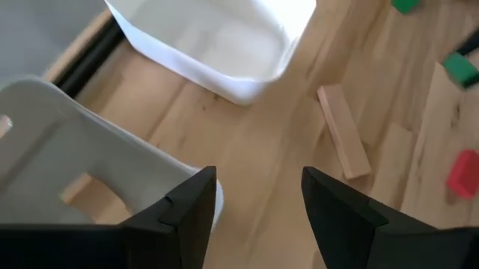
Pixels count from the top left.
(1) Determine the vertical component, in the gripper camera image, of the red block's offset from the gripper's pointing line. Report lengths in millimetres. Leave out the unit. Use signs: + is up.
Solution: -104
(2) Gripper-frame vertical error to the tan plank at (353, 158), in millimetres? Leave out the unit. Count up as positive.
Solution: -69
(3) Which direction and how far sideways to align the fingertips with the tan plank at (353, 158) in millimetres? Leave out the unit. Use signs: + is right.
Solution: 126
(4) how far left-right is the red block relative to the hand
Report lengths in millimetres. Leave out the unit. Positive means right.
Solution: 277
